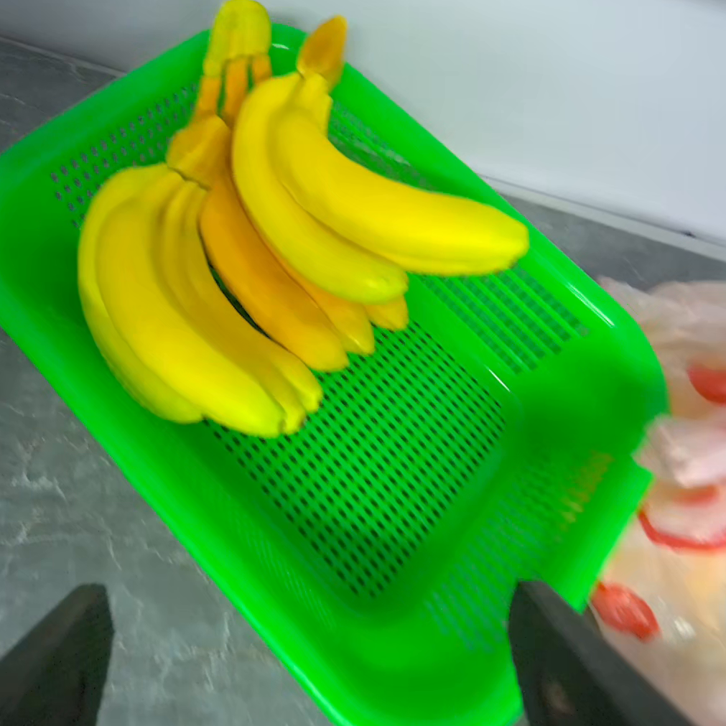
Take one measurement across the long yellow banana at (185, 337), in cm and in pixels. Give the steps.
True span ≈ 13.6 cm
Endpoints: (128, 203), (223, 424)
Apparent span = √((223 − 128)² + (424 − 203)²) = 241 px
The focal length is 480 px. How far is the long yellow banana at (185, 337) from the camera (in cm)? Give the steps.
Distance = focal length × true span ÷ apparent span = 480 × 13.6 ÷ 241 = 27.1 cm
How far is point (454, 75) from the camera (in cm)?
38.9
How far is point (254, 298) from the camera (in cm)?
32.1
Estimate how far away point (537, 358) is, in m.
0.339
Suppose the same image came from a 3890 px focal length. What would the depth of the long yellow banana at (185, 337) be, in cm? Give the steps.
Distance = focal length × true span ÷ apparent span = 3890 × 13.6 ÷ 241 = 219.5 cm
